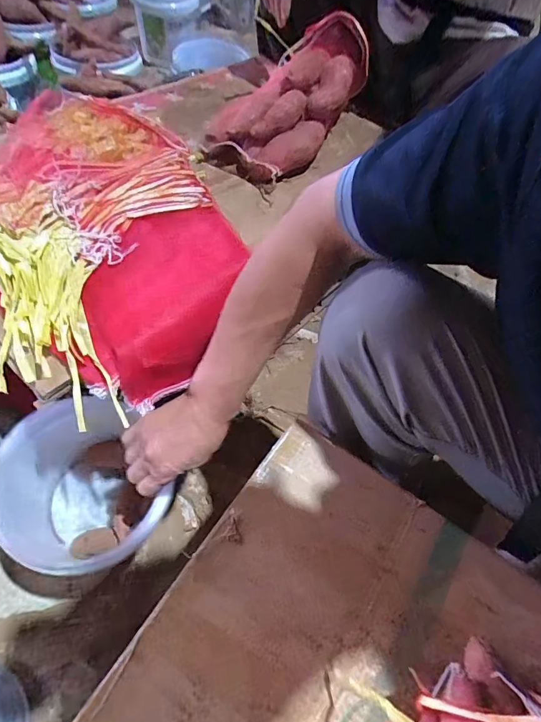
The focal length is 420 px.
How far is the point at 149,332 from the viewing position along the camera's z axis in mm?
501

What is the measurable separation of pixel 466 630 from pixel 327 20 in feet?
3.12

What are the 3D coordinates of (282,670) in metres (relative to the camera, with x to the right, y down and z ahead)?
(0.009, 0.246, 0.334)

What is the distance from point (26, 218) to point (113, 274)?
0.13 metres

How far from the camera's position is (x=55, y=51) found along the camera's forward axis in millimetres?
1125

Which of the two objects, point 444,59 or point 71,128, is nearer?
point 71,128

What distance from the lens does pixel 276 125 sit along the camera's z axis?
0.65m

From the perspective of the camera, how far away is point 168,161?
62.6 centimetres

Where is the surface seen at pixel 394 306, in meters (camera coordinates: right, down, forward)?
(0.099, -0.043, 0.332)

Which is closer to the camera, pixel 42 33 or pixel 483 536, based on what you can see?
pixel 483 536

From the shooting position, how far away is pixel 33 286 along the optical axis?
501mm

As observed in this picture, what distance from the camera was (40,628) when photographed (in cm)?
59.7

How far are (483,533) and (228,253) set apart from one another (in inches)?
22.49

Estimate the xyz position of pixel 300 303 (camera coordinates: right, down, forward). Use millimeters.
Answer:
(30, -57, 413)

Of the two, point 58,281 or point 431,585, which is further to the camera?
point 58,281

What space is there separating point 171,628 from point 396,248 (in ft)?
1.15

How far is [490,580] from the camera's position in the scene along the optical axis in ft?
1.26

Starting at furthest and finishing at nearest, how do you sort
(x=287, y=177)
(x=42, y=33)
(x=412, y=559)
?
(x=42, y=33), (x=287, y=177), (x=412, y=559)

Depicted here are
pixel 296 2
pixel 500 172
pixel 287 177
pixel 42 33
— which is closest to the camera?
pixel 500 172

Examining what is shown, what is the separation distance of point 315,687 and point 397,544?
13.4 centimetres

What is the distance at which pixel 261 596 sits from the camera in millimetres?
359

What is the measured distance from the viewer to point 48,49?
114.3 cm

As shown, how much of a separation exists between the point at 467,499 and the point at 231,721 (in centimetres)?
48.6
